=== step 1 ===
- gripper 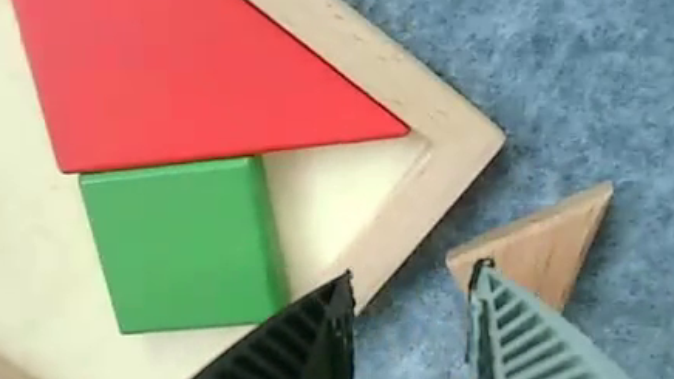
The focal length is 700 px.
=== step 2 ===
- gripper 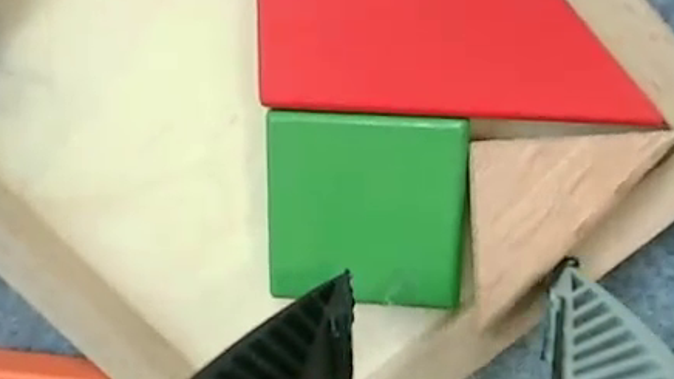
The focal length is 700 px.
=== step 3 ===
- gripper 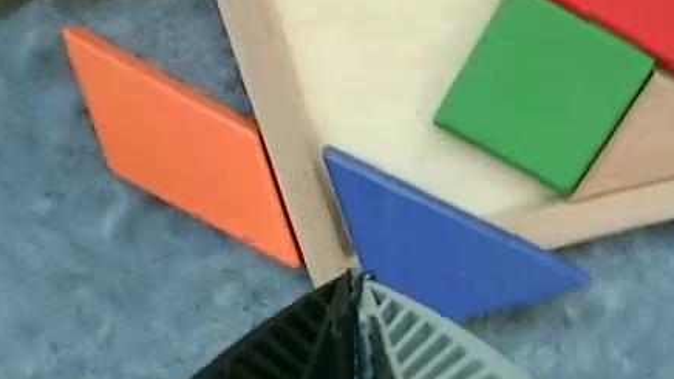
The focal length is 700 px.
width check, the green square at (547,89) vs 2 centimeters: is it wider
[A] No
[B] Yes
B
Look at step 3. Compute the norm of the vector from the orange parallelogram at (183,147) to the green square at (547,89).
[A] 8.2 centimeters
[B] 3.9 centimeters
A
